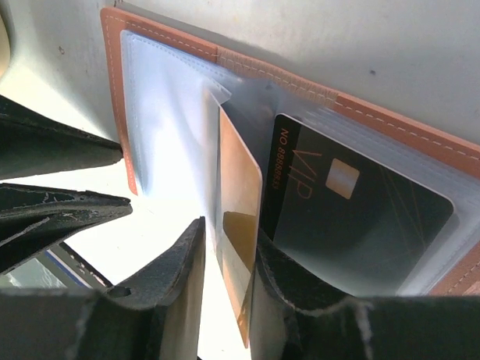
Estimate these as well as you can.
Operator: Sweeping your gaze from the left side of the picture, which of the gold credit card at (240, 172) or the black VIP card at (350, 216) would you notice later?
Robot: the black VIP card
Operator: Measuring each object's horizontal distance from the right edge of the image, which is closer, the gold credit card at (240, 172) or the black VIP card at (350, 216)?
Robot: the black VIP card
